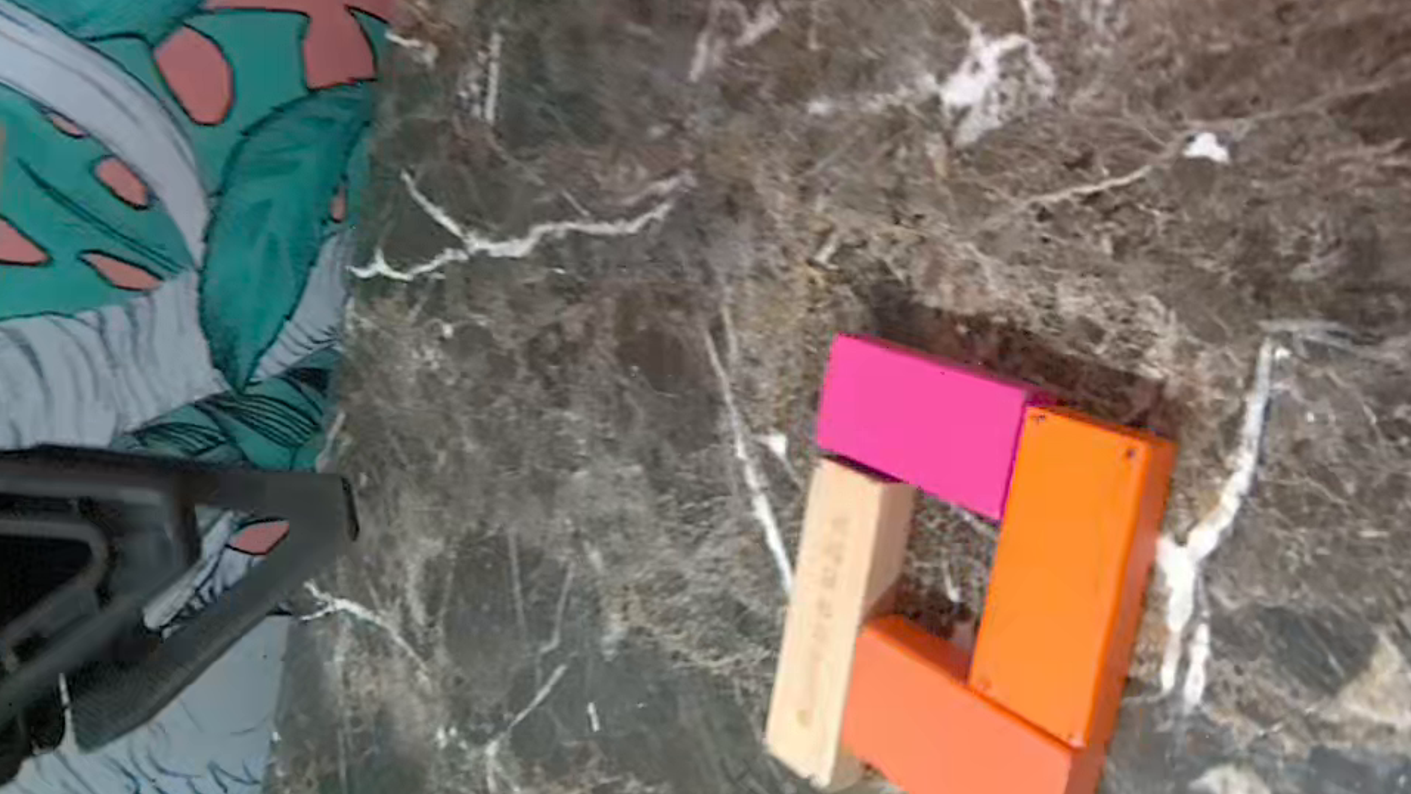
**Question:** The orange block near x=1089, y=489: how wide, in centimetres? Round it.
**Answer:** 3 centimetres

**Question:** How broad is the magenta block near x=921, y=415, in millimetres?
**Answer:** 29 millimetres

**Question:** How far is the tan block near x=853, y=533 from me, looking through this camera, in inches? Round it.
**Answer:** 10 inches

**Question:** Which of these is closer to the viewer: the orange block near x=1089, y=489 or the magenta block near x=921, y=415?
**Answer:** The orange block

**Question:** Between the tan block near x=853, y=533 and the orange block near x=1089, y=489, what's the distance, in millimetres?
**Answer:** 66 millimetres

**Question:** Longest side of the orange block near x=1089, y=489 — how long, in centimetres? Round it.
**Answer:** 6 centimetres

